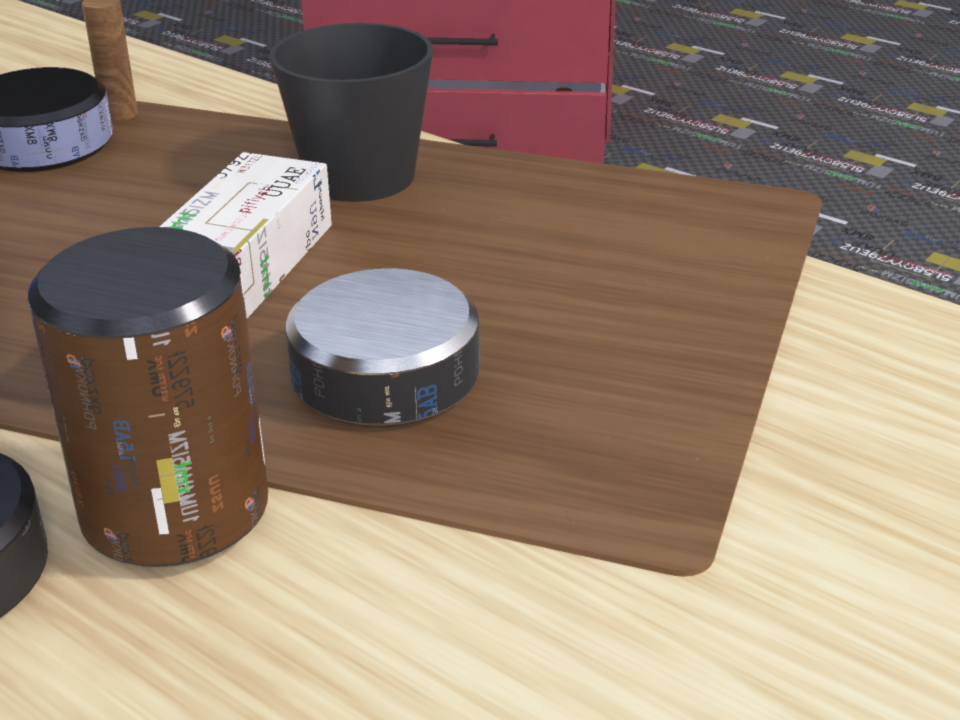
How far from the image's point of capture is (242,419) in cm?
50.3

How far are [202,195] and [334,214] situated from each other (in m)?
0.09

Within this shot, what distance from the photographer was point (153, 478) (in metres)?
0.49

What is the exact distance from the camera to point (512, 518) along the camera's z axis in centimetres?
53.9

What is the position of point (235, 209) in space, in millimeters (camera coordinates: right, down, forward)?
(-122, -75, 681)

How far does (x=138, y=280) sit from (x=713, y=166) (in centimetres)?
206.2

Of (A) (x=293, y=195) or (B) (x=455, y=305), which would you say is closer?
(B) (x=455, y=305)

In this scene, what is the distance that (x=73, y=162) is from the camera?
81.3 cm

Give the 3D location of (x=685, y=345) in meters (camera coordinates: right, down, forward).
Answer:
(0.096, -0.007, 0.641)

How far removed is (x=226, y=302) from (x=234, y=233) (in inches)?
7.53

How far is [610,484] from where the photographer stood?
55.6cm

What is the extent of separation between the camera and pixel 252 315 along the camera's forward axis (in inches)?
26.33

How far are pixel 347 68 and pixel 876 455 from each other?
0.39m

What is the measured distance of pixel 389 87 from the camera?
2.381 ft

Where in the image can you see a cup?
(356,112)

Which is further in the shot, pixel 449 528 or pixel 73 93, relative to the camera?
pixel 73 93

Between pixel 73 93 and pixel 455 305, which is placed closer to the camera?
pixel 455 305

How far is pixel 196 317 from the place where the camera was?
46.5 centimetres
